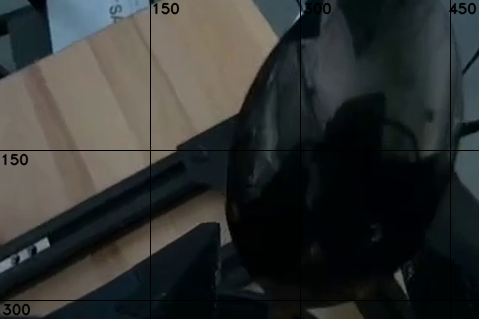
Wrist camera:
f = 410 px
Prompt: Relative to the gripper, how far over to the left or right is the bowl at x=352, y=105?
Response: Right by 0.3 cm

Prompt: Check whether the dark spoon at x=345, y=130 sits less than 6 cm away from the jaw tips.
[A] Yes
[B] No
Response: [A]

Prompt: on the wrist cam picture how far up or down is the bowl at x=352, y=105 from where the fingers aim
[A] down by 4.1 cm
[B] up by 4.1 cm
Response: [B]

